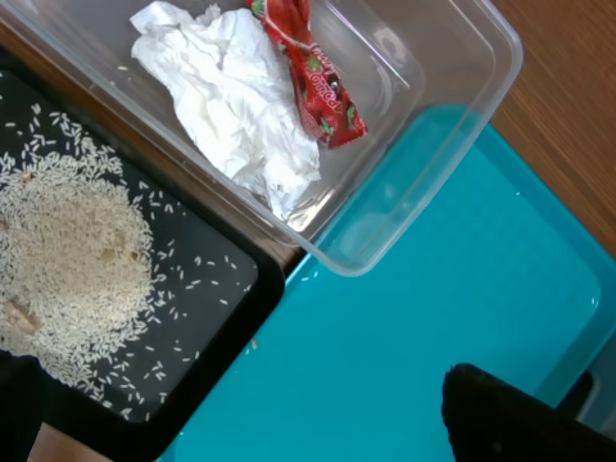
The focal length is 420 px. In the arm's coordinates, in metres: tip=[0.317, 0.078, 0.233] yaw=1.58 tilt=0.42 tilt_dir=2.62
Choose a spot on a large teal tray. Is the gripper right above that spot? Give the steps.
Large teal tray: pixel (494, 290)
Going straight down, the gripper lands at: (177, 245)
Gap right in the picture ≈ 0.296 m
Gap up in the picture ≈ -0.048 m
Picture right, in the arm's axes = (cos(yaw), sin(yaw)) = (cos(1.58), sin(1.58)) = (-0.009, 1.000)
Picture up, in the arm's axes = (-sin(yaw), cos(yaw)) = (-1.000, -0.009)
Move = gap right · picture right + gap up · picture up = 0.296 · (-0.009, 1.000) + (-0.048) · (-1.000, -0.009) = (0.045, 0.296) m
New position = tip + move = (0.317, 0.078) + (0.045, 0.296) = (0.362, 0.374) m
Distance to move = √(0.045² + 0.296²) = 0.299 m
Lined up (within 0.02 m)? 0.299 ≥ 0.02, so no
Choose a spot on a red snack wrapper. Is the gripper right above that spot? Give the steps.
Red snack wrapper: pixel (335, 126)
Going straight down, the gripper lands at: (177, 245)
Gap right in the picture ≈ 0.105 m
Gap up in the picture ≈ 0.088 m
Picture right, in the arm's axes = (cos(yaw), sin(yaw)) = (cos(1.58), sin(1.58)) = (-0.009, 1.000)
Picture up, in the arm's axes = (-sin(yaw), cos(yaw)) = (-1.000, -0.009)
Move = gap right · picture right + gap up · picture up = 0.105 · (-0.009, 1.000) + 0.088 · (-1.000, -0.009) = (-0.089, 0.104) m
New position = tip + move = (0.317, 0.078) + (-0.089, 0.104) = (0.228, 0.182) m
Distance to move = √((-0.089)² + 0.104²) = 0.137 m
Lined up (within 0.02 m)? 0.137 ≥ 0.02, so no
